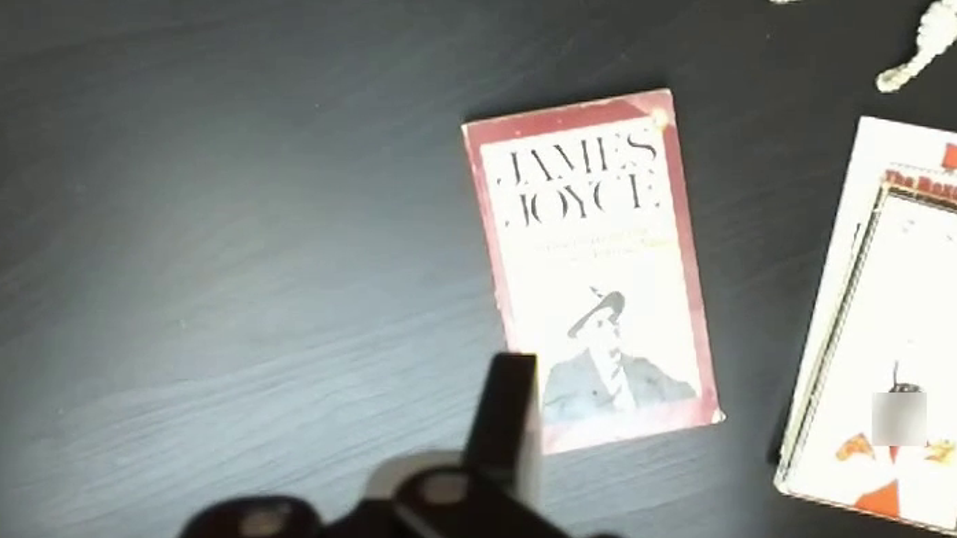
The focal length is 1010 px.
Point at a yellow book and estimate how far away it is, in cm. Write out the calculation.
Pixel: (591, 268)
Opposite edges: (566, 104), (627, 439)
Size in the image = √((627 - 566)² + (439 - 104)²) = 341 px
True size ≈ 18.6 cm
Depth = focal length × true size / size in the image = 1010 × 18.6 / 341 = 55.1 cm
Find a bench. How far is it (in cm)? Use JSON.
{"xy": [186, 131], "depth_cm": 50.3}
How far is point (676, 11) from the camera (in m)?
0.508
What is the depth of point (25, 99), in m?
0.493
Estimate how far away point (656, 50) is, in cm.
51.2
